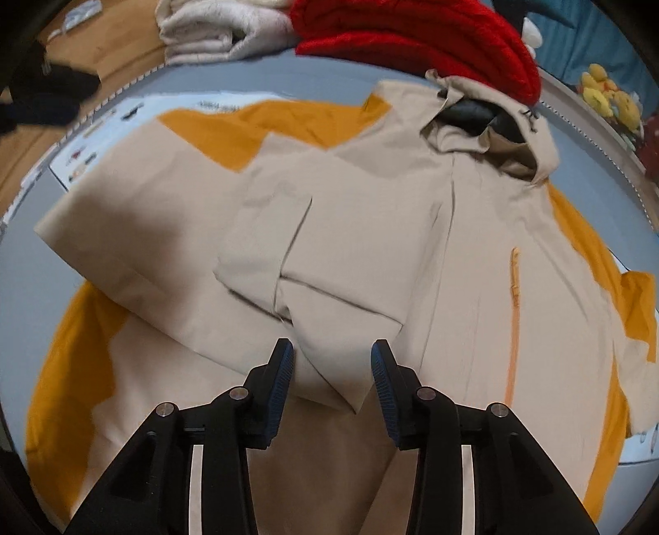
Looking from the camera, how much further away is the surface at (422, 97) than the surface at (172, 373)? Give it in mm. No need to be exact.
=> Approx. 93 mm
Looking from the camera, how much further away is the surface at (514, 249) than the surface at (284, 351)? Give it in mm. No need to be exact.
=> Approx. 74 mm
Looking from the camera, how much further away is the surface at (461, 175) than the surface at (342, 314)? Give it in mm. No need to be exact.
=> Approx. 80 mm
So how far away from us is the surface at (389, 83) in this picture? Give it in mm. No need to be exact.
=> Approx. 220 mm
